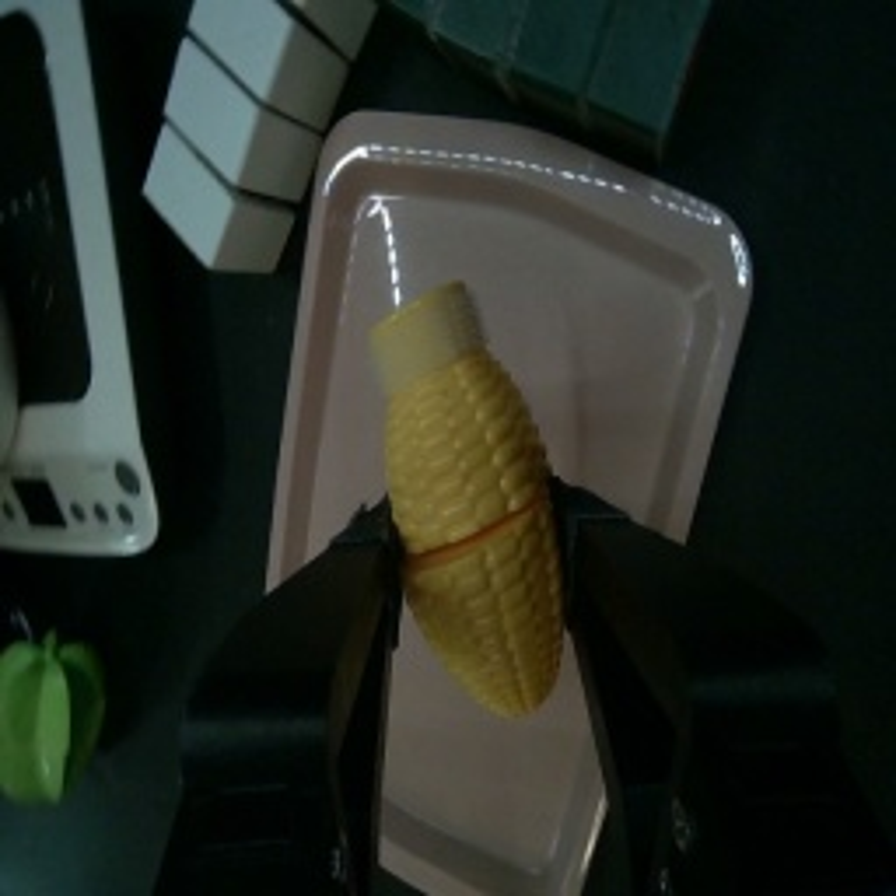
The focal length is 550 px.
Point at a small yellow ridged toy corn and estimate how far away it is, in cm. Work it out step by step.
Pixel: (463, 453)
Edges: (392, 513), (548, 490)
Span in the image = sqrt((548 - 392)^2 + (513 - 490)^2) = 158 px
Actual span ≈ 3.4 cm
Depth = focal length * actual span / span in the image = 550 * 3.4 / 158 = 11.8 cm
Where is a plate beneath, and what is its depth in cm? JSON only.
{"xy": [617, 299], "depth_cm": 18.0}
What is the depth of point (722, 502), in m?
0.18
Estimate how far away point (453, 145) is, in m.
0.18
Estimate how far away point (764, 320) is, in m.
0.17
